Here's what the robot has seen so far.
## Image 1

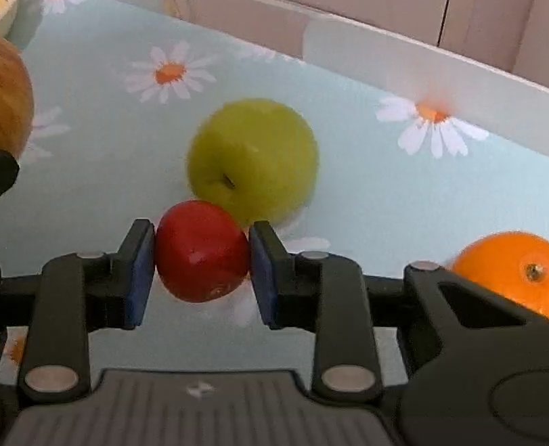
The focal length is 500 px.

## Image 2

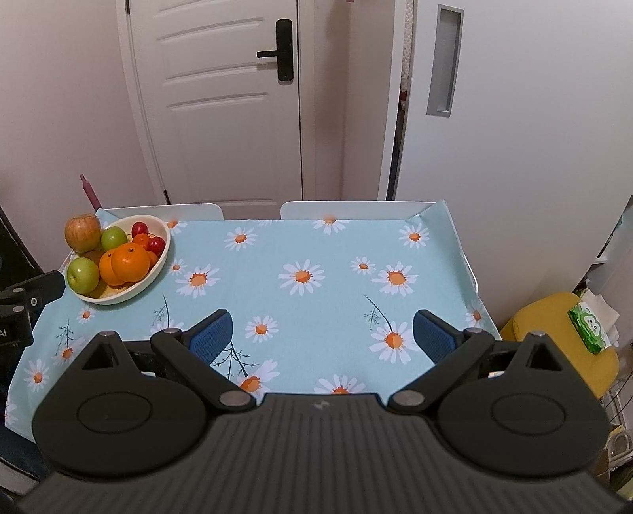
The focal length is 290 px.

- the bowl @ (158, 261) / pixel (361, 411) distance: 16 inches
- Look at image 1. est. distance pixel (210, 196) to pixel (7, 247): 4 inches
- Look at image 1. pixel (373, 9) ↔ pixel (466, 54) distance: 11 inches
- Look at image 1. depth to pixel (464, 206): 9 inches
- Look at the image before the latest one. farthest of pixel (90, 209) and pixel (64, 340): Pixel (90, 209)
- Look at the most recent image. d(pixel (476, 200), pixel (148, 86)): 55 inches
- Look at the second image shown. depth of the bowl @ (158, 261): 15 inches
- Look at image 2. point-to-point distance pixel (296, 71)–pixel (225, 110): 14 inches
